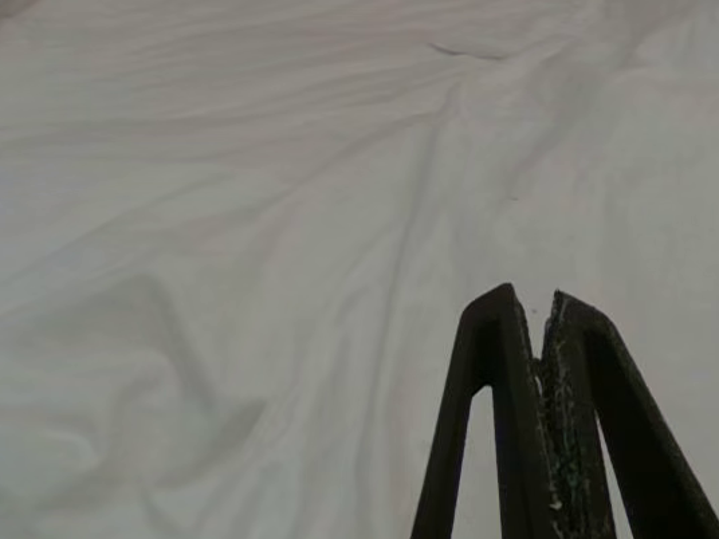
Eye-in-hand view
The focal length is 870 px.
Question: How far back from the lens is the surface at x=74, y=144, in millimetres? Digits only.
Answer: 566

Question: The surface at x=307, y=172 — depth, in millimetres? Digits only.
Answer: 490

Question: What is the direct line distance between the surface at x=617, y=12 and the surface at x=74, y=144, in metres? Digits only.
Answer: 0.374

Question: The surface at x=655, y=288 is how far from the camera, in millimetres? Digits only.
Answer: 336

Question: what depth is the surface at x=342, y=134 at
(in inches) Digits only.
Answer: 21.3

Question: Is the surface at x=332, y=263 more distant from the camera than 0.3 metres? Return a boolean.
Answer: true

